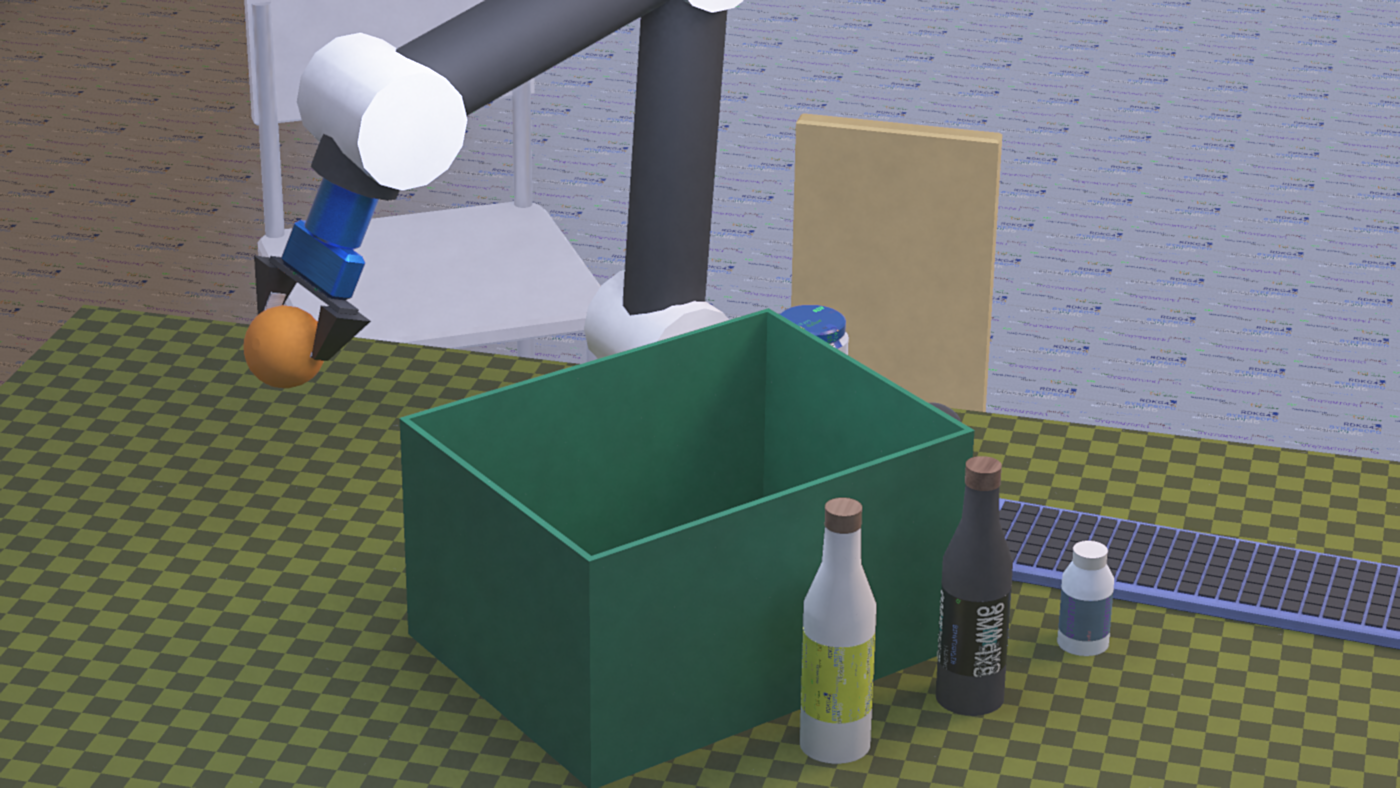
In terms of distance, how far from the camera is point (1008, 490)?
115.34 inches

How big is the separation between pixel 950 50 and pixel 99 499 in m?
3.79

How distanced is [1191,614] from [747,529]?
50.1 centimetres

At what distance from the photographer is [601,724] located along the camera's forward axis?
7.998 feet

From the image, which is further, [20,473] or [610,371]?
[20,473]

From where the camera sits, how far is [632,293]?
2939 mm

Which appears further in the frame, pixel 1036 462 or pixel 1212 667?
pixel 1036 462

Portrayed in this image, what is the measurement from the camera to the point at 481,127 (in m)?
5.99

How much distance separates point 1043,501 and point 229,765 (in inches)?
34.28

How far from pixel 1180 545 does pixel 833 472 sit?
0.34 meters

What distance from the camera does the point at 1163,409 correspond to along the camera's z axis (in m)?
4.91

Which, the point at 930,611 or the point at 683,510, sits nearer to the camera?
the point at 930,611

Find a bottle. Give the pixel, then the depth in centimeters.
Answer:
[975,600], 251.4 centimeters

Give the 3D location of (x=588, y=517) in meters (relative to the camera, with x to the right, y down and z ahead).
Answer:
(-0.103, 0.114, 2.744)

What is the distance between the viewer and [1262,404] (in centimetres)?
492.5

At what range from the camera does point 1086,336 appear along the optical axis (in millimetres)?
5150

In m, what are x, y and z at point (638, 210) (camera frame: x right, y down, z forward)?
(-0.060, -0.180, 2.902)

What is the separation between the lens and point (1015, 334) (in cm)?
515.5
